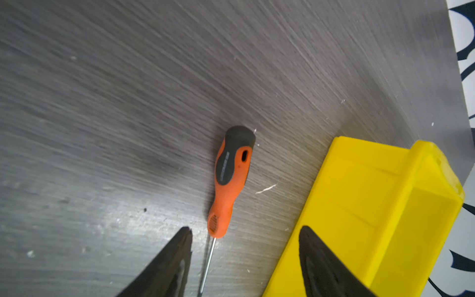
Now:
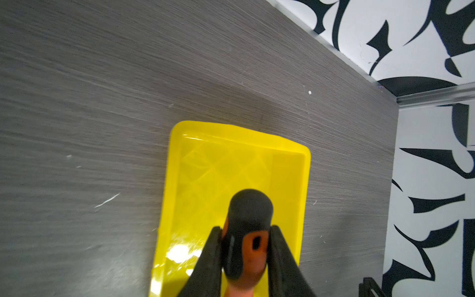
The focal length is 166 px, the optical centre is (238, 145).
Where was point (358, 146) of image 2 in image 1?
hidden
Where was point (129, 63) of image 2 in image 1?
[331, 37]
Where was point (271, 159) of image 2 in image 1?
hidden
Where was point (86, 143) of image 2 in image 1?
[272, 120]
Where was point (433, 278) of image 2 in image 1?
out of view
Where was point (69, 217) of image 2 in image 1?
hidden
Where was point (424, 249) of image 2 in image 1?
out of view
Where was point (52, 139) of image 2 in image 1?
[250, 105]
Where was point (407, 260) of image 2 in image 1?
out of view
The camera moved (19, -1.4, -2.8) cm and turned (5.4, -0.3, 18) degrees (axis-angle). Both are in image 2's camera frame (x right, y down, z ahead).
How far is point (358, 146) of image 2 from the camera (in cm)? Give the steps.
In image 1: hidden, so can't triangulate
Depth ≈ 44.9 cm
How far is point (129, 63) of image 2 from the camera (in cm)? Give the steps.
In image 1: (331, 37)
Lens distortion: small, but non-square pixels can throw off triangulation
Depth ≈ 19.9 cm
